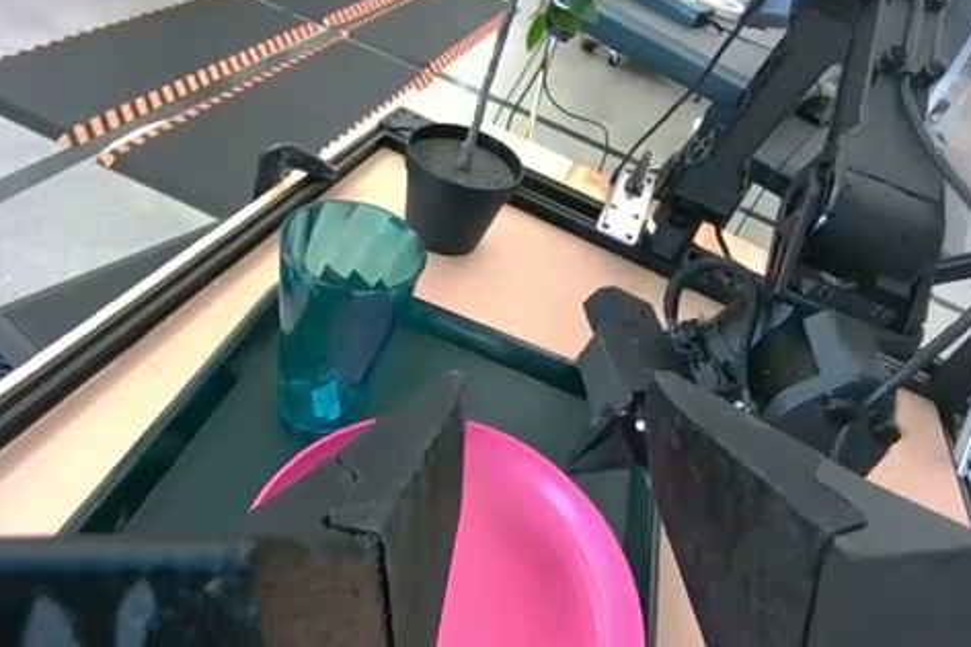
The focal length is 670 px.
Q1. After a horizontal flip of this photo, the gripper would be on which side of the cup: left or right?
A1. left

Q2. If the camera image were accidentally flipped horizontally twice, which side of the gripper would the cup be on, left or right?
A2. left

